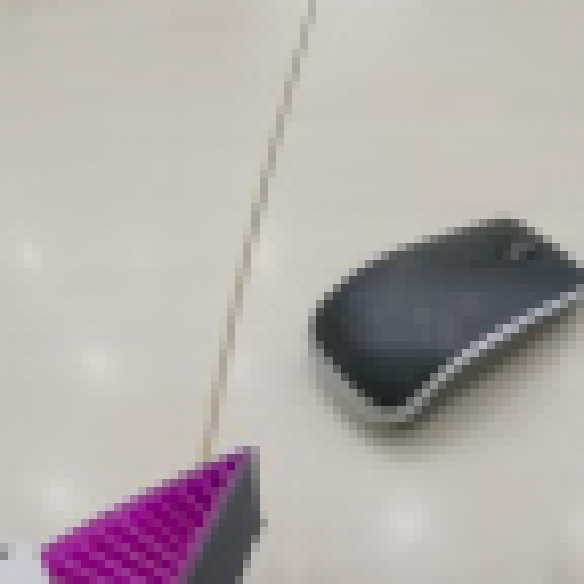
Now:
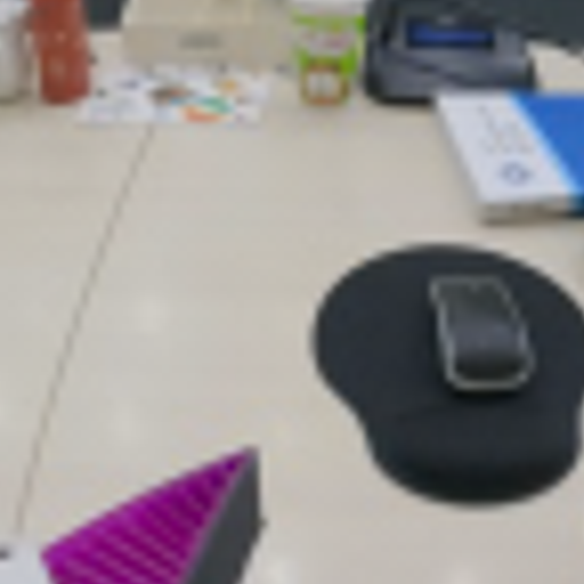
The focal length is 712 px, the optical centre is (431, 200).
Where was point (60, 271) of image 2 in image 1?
[237, 102]
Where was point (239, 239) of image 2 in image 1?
[482, 54]
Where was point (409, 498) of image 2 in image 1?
out of view
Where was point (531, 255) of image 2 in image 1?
out of view
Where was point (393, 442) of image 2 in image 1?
out of view
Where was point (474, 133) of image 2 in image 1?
out of view
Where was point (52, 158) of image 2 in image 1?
out of view
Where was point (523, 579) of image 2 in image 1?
out of view
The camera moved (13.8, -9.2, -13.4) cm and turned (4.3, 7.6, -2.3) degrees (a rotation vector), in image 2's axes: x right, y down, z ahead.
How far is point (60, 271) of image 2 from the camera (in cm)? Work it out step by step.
Same point in image 1: (237, 102)
Lens distortion: too large to triangulate
Depth ~ 52.3 cm
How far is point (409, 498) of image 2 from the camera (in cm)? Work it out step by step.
Same point in image 1: out of view, so can't triangulate
Depth ~ 40.6 cm
